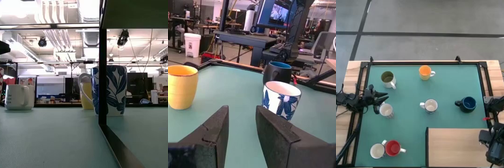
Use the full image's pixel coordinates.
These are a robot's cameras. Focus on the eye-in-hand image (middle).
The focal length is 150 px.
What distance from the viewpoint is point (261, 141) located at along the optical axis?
9.2 centimetres

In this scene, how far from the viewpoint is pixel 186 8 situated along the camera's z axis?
3.771 metres

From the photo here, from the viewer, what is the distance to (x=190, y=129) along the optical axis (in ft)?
1.074

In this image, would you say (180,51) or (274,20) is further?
(180,51)

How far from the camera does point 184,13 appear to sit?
12.436 feet

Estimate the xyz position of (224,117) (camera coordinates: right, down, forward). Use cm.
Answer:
(-1.5, 1.9, 8.2)

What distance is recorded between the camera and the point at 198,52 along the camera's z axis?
3588 millimetres

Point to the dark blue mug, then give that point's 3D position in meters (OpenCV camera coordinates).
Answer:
(278, 72), at (0.077, -0.036, 0.481)

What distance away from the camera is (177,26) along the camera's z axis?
12.210 ft

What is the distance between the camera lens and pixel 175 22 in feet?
12.021

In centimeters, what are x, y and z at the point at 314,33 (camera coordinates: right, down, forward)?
(158.0, -129.6, 414.3)

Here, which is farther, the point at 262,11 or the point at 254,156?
the point at 262,11

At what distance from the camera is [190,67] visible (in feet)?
1.316

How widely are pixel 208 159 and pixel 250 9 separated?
158.4 centimetres

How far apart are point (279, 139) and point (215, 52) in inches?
129.38

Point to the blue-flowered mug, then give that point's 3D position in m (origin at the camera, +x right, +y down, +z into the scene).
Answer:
(281, 99), at (0.059, 0.031, 0.323)

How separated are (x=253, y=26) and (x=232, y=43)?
1.014 feet

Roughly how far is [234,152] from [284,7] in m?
1.217

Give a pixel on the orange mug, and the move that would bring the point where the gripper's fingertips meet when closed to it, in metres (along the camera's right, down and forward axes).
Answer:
[180,86], offset (-0.167, -0.014, 0.236)

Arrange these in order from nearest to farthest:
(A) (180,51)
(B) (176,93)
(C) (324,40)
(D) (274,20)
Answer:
(B) (176,93) < (D) (274,20) < (C) (324,40) < (A) (180,51)
